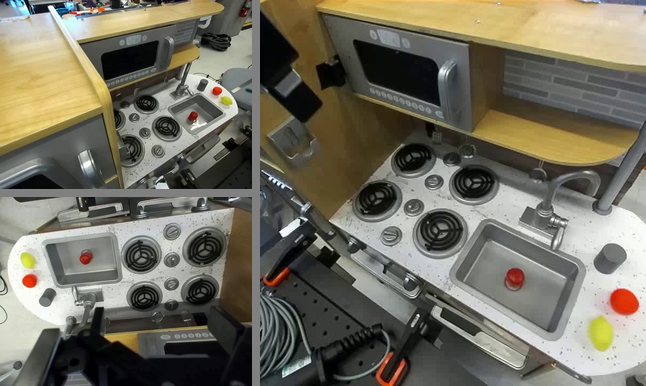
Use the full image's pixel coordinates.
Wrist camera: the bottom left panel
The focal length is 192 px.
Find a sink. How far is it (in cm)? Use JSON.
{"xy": [117, 260], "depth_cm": 64.6}
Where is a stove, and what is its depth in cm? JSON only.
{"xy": [162, 272], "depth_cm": 66.5}
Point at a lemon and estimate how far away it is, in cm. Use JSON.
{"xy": [27, 260], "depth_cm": 62.2}
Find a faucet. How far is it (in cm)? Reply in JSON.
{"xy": [89, 300], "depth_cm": 65.8}
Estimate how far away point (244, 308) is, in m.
0.58
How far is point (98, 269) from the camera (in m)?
0.74
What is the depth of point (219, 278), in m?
0.68
